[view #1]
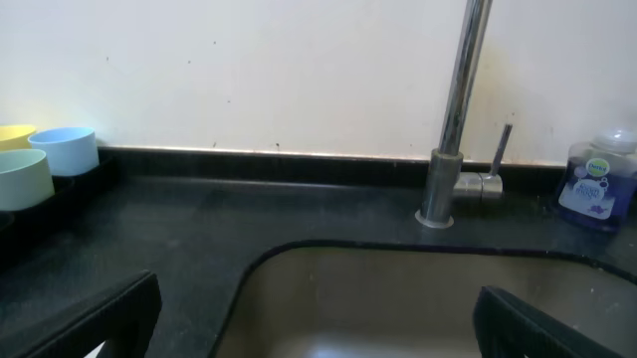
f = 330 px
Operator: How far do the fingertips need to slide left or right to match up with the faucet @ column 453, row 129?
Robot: 15.3 cm right.
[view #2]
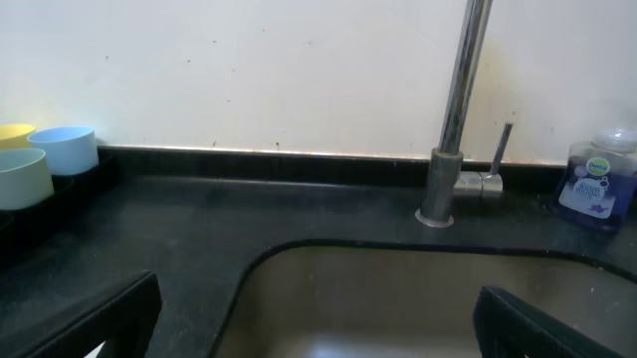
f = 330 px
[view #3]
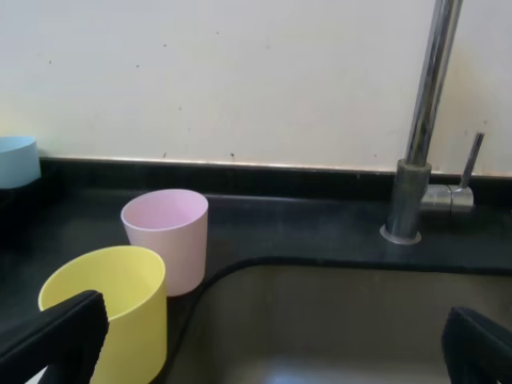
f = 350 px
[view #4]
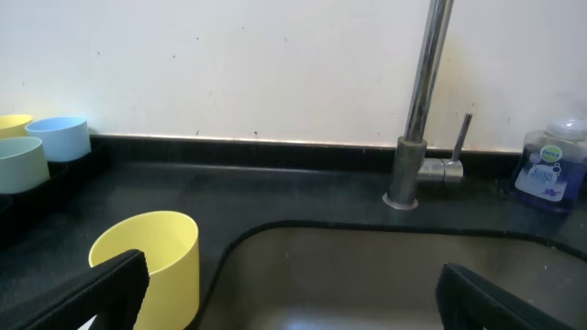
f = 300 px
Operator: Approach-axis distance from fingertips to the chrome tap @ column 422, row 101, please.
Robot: Approx. 29.7 cm.
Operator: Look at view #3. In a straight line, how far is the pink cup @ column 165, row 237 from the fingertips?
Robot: Approx. 21.6 cm.
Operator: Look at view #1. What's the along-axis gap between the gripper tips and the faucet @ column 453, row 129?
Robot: Approx. 29.6 cm.
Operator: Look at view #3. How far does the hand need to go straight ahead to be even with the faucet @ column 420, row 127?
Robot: Approx. 29.7 cm.
